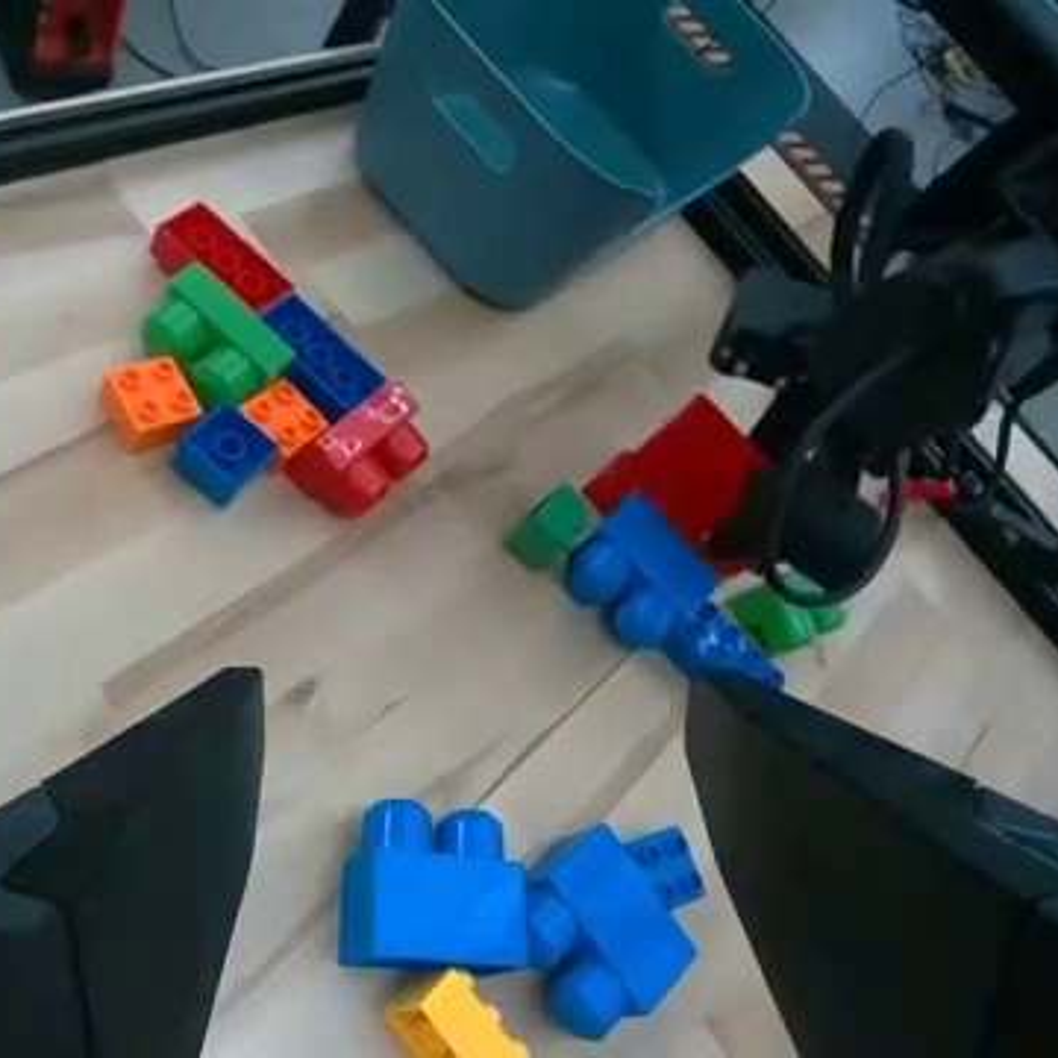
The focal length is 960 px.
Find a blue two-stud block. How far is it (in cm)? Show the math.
Pixel: (224, 451)
Edges: (193, 483), (254, 423)
Apparent size = sqrt((254 - 193)^2 + (483 - 423)^2) = 86 px
Actual size: about 3.9 cm
Distance = focal length * actual size / apparent size = 960 * 3.9 / 86 = 43.5 cm
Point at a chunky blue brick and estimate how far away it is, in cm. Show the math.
Pixel: (433, 894)
Edges: (341, 882), (523, 889)
Apparent size = sqrt((523 - 341)^2 + (889 - 882)^2) = 182 px
Actual size: about 6.9 cm
Distance = focal length * actual size / apparent size = 960 * 6.9 / 182 = 36.4 cm
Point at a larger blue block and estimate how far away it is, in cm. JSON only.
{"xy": [609, 944], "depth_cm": 36.9}
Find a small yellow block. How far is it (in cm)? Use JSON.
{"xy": [454, 1012], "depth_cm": 33.1}
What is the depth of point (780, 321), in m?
0.426
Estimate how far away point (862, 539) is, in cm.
41.1
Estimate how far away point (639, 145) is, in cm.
69.1
